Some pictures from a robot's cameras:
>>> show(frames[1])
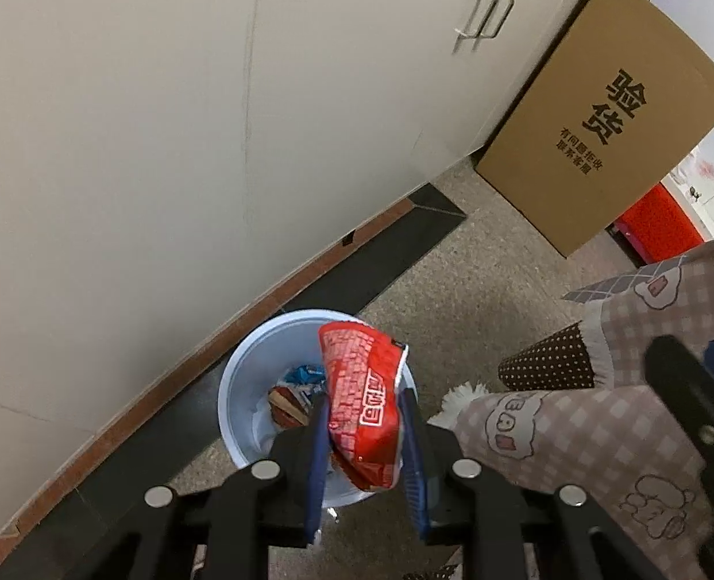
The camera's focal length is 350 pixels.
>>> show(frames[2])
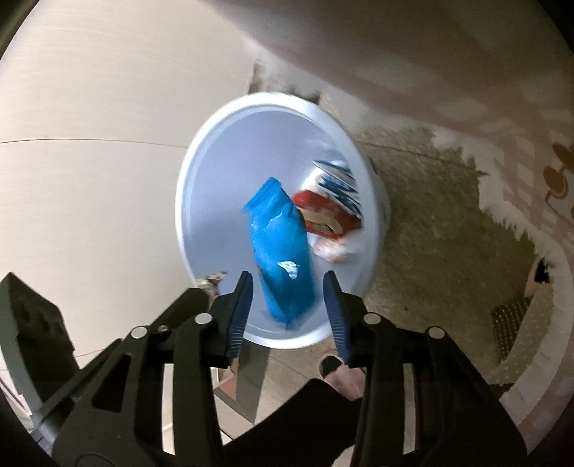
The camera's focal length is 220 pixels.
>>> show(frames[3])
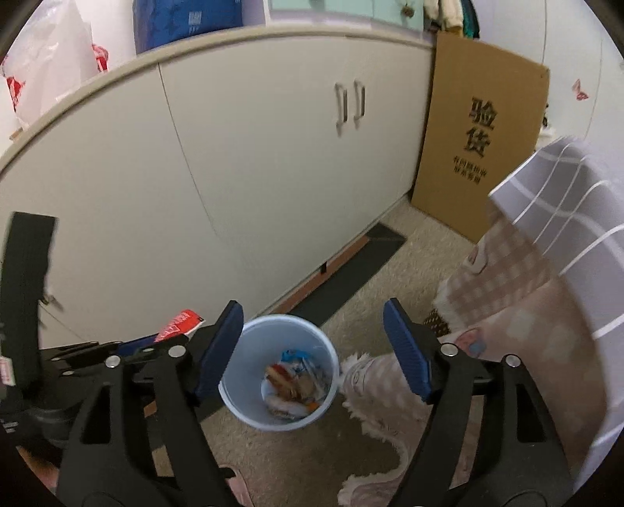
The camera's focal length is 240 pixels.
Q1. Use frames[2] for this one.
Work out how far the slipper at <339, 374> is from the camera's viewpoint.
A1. 39.1 cm.

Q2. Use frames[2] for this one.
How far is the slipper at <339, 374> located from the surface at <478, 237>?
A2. 38.6 cm.

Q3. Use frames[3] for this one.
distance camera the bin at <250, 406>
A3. 44.1 cm.

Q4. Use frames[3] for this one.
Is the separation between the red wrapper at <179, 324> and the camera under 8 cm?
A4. No.

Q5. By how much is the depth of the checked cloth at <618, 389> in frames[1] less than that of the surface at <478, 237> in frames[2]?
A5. 7.7 cm.

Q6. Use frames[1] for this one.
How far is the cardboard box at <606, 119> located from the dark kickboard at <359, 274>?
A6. 78.7 cm.

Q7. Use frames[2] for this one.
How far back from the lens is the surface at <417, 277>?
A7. 33.6 cm.

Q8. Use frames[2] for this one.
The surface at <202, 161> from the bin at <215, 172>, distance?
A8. 2.9 cm.

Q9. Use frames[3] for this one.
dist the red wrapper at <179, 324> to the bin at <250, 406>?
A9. 40.4 cm.

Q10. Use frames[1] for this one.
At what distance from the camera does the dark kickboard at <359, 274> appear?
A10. 79.6 cm.

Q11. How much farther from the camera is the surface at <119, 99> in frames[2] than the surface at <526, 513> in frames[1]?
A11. 15.2 cm.

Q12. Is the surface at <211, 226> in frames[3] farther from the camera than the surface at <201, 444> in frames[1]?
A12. No.

